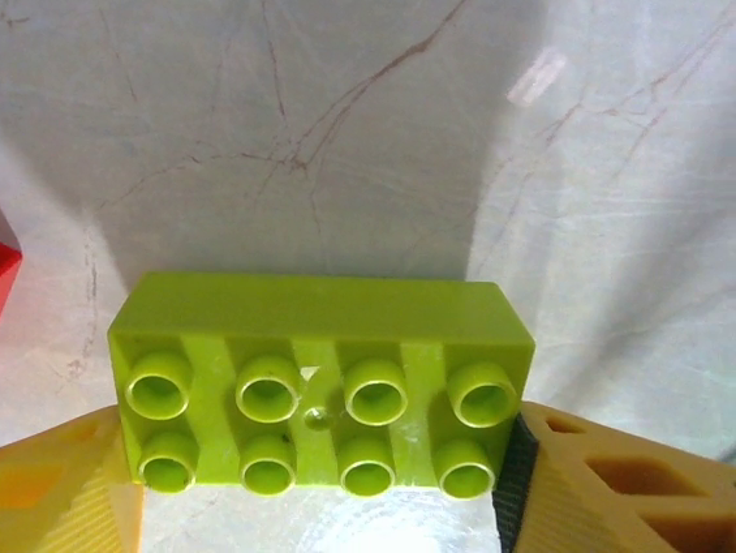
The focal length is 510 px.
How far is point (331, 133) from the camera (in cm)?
8.8
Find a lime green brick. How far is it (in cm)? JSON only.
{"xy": [268, 384], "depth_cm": 8.2}
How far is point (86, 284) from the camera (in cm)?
10.0
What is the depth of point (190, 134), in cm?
8.8
